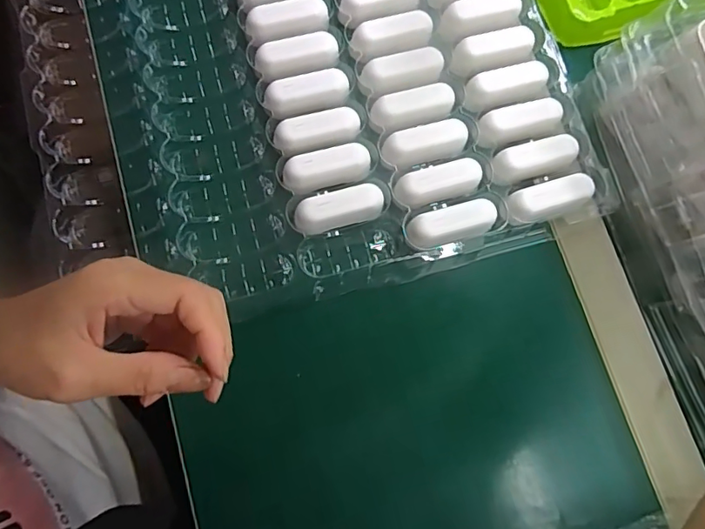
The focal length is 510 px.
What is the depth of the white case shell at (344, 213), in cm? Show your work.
Edge pixels: (293, 222), (385, 197)
Actual size ≈ 6.8 cm
Size in the image = sqrt((385 - 293)^2 + (222 - 197)^2) = 95 px
Distance from the camera = focal length * actual size / size in the image = 510 * 6.8 / 95 = 36.5 cm
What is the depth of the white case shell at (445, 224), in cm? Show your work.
Edge pixels: (405, 237), (497, 213)
Actual size ≈ 6.9 cm
Size in the image = sqrt((497 - 405)^2 + (237 - 213)^2) = 95 px
Distance from the camera = focal length * actual size / size in the image = 510 * 6.9 / 95 = 37.0 cm
